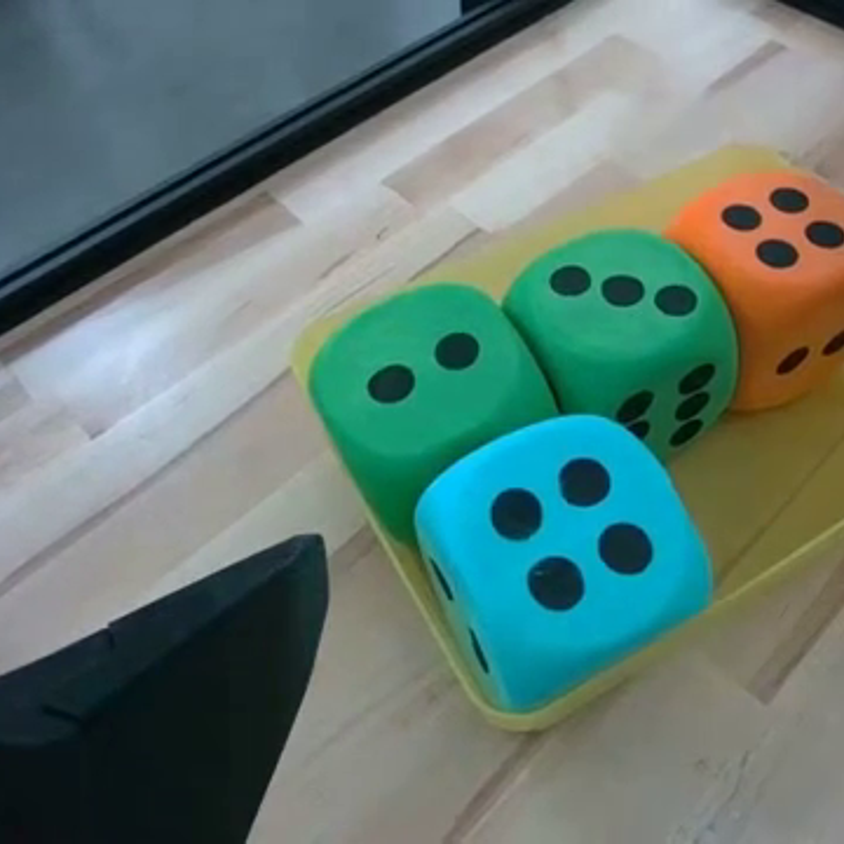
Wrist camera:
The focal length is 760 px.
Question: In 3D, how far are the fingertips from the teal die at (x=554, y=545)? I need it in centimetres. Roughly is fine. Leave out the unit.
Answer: 13

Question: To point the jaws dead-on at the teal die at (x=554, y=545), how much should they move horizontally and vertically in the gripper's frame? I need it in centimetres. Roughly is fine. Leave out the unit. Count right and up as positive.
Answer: -1, -6

